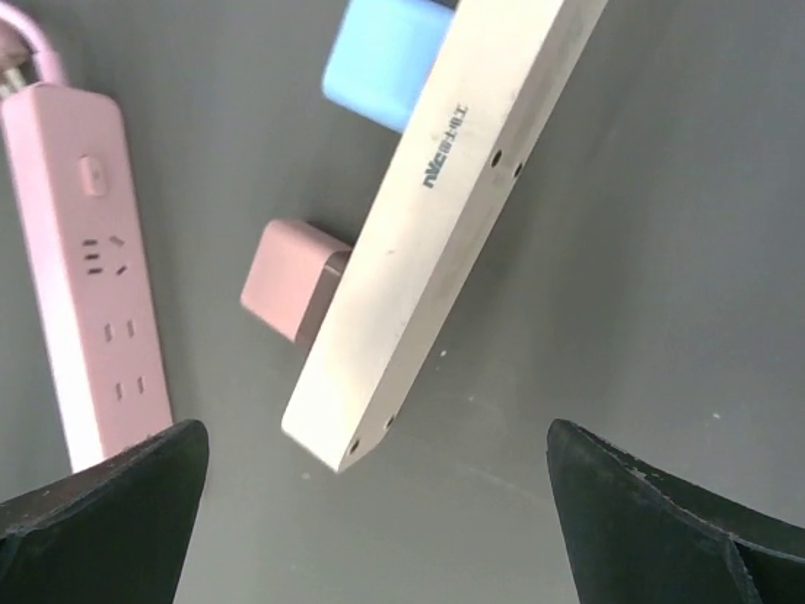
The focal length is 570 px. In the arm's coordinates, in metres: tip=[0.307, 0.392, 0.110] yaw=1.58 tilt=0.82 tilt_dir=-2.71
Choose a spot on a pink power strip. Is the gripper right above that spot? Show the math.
Pink power strip: pixel (64, 134)
Where the gripper would land: (467, 378)
Offset right in the image ≈ -0.171 m
Offset up in the image ≈ 0.099 m
Image right, in the arm's axes = (cos(yaw), sin(yaw)) = (cos(1.58), sin(1.58)) = (-0.009, 1.000)
Image up, in the arm's axes = (-sin(yaw), cos(yaw)) = (-1.000, -0.009)
Move = offset right * image right + offset up * image up = -0.171 * (-0.009, 1.000) + 0.099 * (-1.000, -0.009) = (-0.097, -0.172) m
Target = tip + move = (0.307, 0.392) + (-0.097, -0.172) = (0.210, 0.220) m
Distance to move = sqrt((-0.097)^2 + (-0.172)^2) = 0.197 m
Lined up (within 0.02 m)? 0.197 >= 0.02, so no
